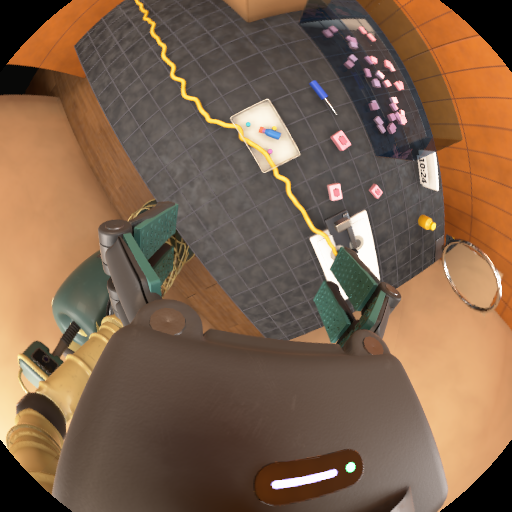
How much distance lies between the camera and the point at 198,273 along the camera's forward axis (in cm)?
166.2

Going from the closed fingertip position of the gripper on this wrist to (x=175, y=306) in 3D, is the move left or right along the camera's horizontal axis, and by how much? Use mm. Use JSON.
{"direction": "left", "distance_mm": 18}

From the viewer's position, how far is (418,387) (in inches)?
30.09

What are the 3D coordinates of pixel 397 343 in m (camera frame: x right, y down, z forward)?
(1.179, 0.729, 1.154)

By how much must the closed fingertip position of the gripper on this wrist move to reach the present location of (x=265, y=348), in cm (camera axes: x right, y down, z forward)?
(0.3, 2.1, -8.8)

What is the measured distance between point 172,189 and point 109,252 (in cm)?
64.9

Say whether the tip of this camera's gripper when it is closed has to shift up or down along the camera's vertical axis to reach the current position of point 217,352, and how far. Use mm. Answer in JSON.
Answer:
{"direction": "down", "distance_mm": 17}

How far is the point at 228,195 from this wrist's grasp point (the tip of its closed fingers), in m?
0.552

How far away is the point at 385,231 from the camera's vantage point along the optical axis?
2.285ft

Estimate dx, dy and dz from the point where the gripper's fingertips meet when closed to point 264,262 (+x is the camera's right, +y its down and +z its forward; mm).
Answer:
(35, 25, 630)

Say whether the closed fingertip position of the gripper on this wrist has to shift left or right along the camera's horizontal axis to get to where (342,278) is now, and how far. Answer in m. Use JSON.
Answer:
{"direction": "right", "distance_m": 0.058}

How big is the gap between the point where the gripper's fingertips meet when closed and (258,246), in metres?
0.597

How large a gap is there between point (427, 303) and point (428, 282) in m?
0.266

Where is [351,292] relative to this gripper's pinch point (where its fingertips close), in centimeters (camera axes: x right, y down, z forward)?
(5.9, 2.1, -2.6)

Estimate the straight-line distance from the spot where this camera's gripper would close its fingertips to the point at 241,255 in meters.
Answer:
0.616

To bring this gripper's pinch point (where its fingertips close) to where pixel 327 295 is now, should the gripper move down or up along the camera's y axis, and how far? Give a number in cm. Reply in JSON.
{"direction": "down", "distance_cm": 2.7}

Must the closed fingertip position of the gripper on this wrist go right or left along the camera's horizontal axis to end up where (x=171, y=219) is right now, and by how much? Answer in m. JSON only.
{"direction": "left", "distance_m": 0.049}

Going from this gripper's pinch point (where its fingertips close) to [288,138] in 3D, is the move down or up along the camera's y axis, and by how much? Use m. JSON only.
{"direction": "up", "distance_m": 0.384}

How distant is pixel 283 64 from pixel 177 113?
0.401m

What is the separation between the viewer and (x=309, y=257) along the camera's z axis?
752 millimetres
